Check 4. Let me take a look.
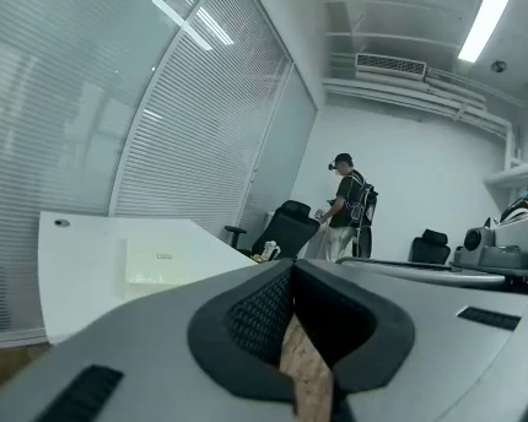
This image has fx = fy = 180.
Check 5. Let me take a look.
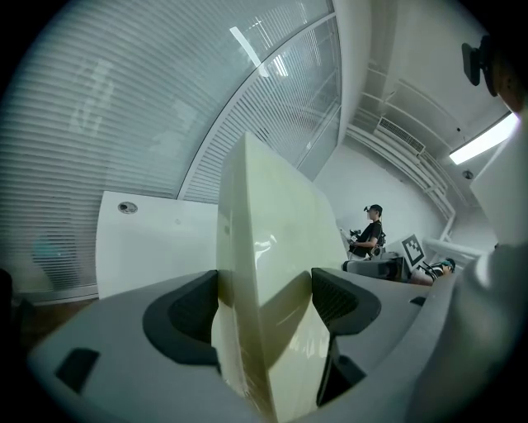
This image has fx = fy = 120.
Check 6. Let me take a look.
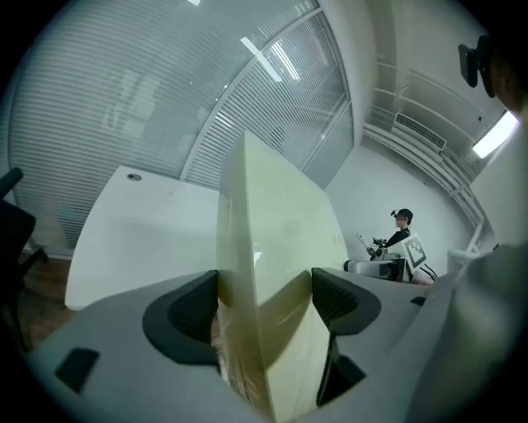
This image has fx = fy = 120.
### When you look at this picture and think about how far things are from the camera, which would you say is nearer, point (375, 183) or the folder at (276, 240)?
folder at (276, 240)

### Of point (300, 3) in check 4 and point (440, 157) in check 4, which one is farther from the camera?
point (440, 157) in check 4

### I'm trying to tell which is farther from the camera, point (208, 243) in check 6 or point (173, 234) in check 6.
point (208, 243) in check 6

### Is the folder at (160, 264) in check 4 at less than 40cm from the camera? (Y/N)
N.

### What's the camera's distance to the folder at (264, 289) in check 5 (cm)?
6

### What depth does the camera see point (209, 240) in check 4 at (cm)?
97

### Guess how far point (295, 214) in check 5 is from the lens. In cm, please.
11

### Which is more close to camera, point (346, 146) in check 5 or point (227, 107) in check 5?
point (227, 107) in check 5

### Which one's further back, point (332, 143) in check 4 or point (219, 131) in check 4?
point (332, 143) in check 4

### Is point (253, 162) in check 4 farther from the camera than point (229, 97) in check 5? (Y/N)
Y.

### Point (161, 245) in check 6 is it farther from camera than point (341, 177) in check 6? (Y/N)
N.

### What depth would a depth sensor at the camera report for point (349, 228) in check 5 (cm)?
199

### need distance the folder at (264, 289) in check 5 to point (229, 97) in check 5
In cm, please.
62

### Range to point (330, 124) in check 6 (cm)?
110

